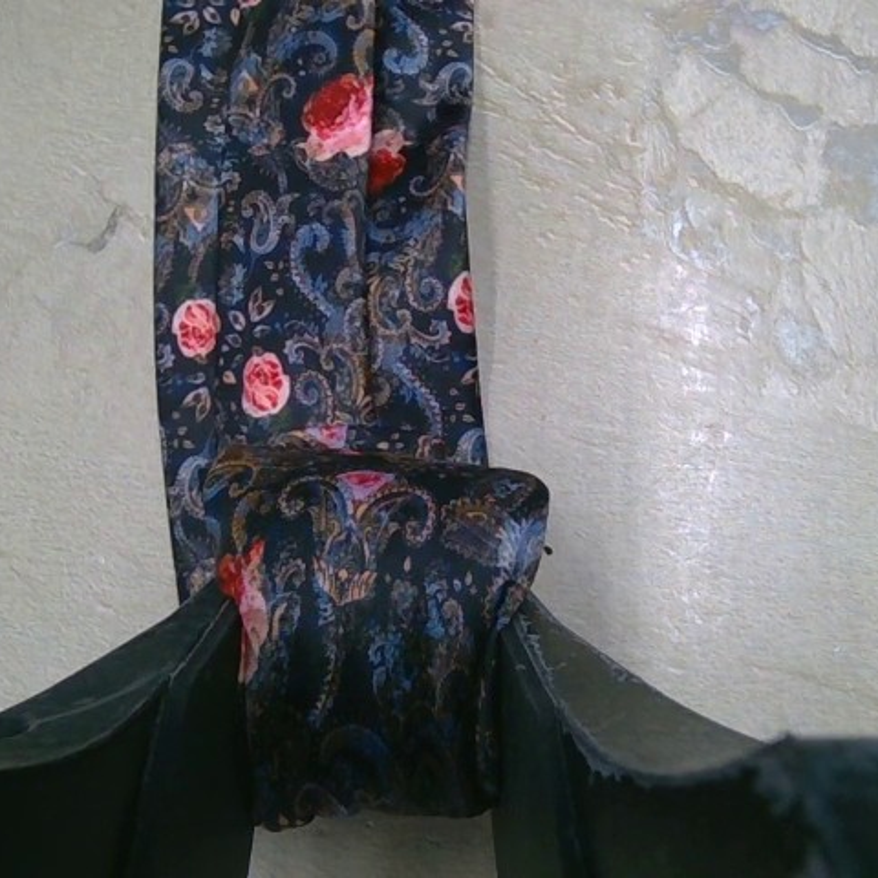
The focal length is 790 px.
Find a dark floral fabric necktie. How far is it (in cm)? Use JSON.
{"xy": [366, 540], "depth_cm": 11.3}
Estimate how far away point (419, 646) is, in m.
0.108
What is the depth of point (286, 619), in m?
0.110
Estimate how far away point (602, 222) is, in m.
0.175
